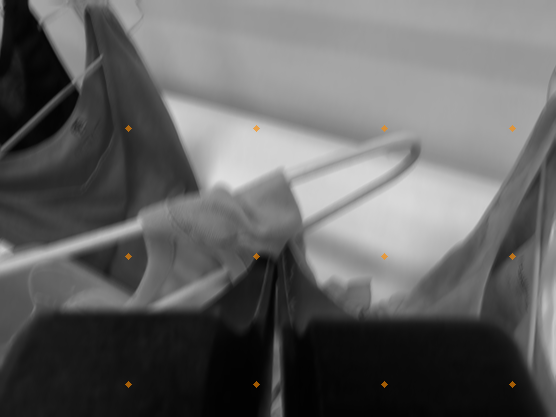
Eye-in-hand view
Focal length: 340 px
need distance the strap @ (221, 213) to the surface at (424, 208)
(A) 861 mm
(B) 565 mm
B
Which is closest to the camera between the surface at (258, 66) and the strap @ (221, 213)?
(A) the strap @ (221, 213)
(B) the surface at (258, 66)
A
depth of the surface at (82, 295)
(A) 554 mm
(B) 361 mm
A
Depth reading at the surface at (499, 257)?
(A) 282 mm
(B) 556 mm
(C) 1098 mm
A
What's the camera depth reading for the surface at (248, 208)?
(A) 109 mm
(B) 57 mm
A
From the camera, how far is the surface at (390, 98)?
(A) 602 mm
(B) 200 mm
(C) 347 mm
A
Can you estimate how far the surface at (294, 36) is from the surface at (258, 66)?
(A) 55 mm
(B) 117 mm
B
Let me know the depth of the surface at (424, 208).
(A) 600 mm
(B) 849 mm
A
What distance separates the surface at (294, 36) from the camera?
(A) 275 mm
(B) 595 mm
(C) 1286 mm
B
